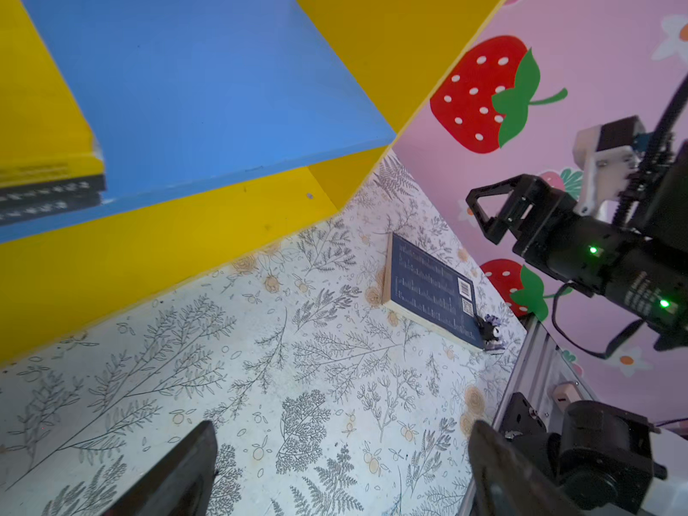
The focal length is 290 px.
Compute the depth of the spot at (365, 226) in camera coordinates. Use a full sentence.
The estimated depth of the spot at (365, 226) from the camera is 455 mm.
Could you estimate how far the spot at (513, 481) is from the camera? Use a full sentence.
Measured from the camera, the spot at (513, 481) is 68 mm away.
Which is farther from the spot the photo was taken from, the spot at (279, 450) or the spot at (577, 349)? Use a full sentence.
Seen from the camera, of the spot at (279, 450) and the spot at (577, 349) the further one is the spot at (577, 349).
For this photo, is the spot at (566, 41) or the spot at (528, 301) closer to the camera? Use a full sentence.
The nearer to the camera, of the spot at (566, 41) and the spot at (528, 301), is the spot at (566, 41).
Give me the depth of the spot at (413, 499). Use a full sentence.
The distance between the camera and the spot at (413, 499) comes out to 292 mm.
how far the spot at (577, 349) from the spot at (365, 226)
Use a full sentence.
Going straight from the spot at (577, 349) to the spot at (365, 226) covers 501 mm.
